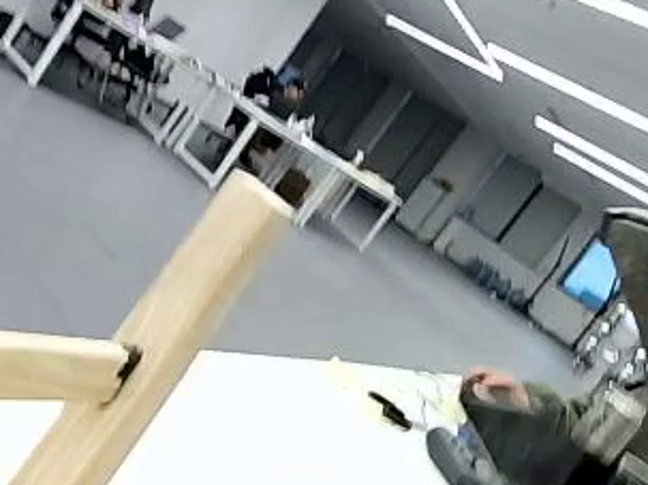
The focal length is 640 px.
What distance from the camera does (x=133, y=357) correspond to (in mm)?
267

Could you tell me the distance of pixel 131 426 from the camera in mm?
277

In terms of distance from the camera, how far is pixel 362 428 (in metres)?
0.770

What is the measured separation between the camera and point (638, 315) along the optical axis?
0.282 ft

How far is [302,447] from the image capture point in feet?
2.088

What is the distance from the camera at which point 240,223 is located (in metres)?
0.247

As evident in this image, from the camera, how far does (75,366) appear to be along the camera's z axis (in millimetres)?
243
